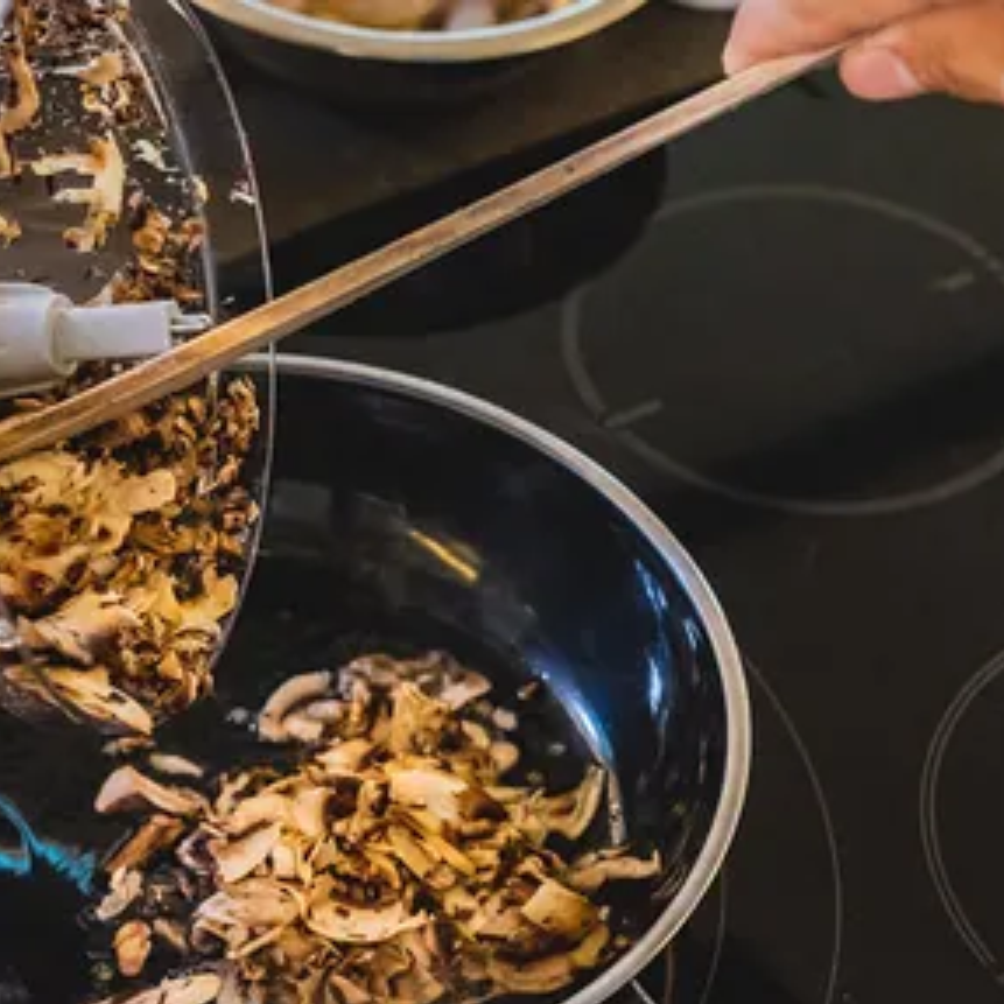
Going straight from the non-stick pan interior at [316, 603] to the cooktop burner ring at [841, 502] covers 6.8 in.
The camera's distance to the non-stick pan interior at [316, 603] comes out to 38.2 in.
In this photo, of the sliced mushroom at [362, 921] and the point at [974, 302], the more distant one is the point at [974, 302].
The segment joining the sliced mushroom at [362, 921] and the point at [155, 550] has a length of 4.9 in.
